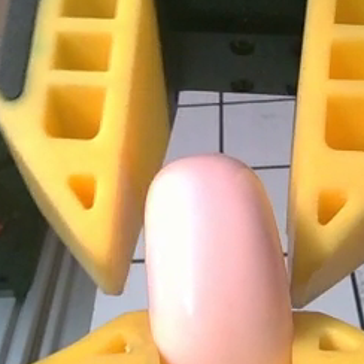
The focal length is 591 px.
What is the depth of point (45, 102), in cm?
10.3
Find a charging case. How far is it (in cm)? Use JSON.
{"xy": [214, 276], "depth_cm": 7.7}
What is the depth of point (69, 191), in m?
0.099
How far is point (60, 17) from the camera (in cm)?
10.9
